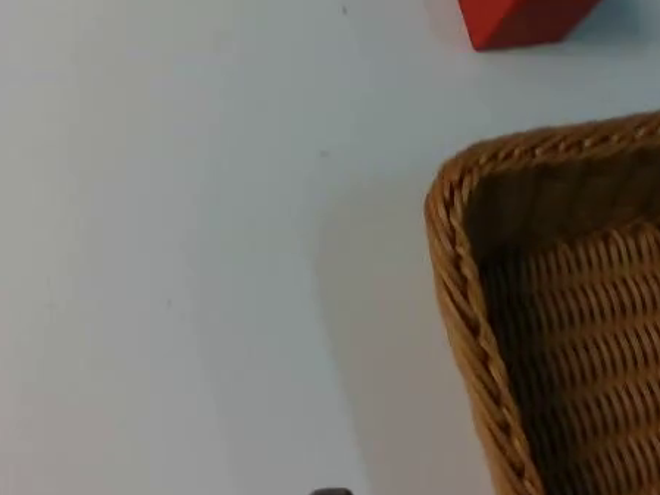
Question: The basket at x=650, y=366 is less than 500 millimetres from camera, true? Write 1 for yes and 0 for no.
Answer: 1

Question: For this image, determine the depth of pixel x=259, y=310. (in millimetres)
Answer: Looking through the camera, pixel x=259, y=310 is about 362 millimetres away.

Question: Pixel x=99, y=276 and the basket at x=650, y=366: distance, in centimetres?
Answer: Between pixel x=99, y=276 and the basket at x=650, y=366, the distance is 23.3 centimetres.

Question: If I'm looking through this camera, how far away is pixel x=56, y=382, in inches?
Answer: From the lens, pixel x=56, y=382 is about 13.2 inches away.

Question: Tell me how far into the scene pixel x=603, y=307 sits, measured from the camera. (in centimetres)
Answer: The range from the camera to pixel x=603, y=307 is 38.8 centimetres.

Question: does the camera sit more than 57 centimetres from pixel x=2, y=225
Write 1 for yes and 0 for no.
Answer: 0

